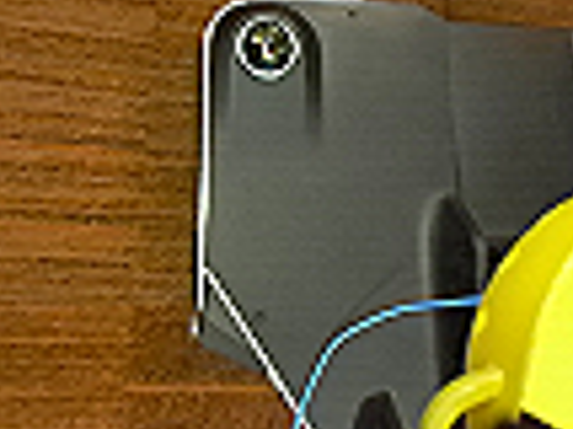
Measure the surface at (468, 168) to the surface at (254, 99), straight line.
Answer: 222 mm
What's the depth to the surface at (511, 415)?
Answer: 116 mm
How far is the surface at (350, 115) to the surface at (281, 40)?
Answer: 92 mm
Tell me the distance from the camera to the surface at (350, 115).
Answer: 443 mm
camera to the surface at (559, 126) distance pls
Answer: 490 mm
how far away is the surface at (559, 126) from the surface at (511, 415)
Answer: 466 mm
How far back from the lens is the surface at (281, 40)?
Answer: 441 mm
